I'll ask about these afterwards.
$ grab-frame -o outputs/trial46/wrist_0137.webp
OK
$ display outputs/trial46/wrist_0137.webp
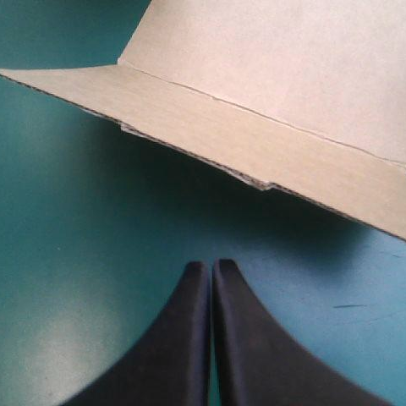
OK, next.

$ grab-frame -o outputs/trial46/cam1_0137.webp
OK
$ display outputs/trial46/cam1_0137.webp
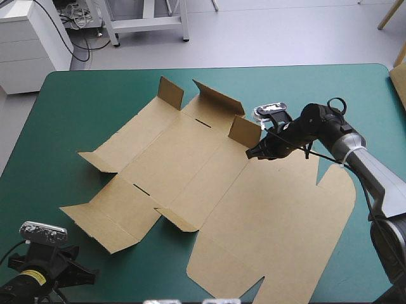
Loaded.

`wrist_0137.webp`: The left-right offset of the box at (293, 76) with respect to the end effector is 50 millimeters right.
